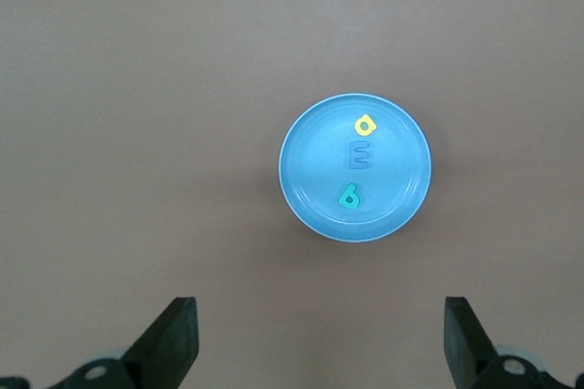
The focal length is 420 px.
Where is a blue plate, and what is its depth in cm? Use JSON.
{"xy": [353, 164], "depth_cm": 56.1}
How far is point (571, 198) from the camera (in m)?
0.581
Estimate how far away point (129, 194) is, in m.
0.568
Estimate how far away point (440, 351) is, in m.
0.611
